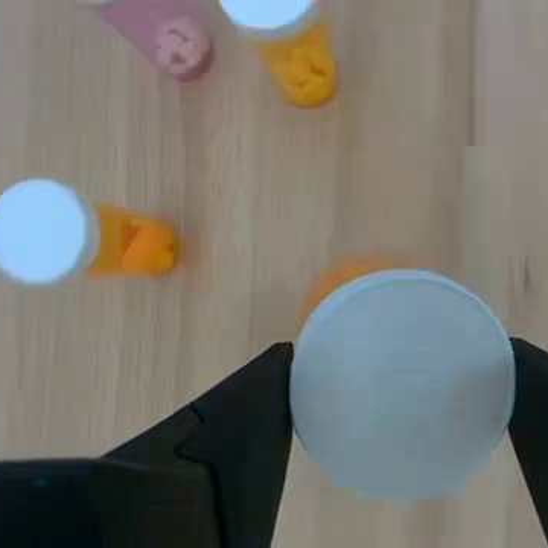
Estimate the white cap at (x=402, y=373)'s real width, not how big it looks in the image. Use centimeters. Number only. 4.3
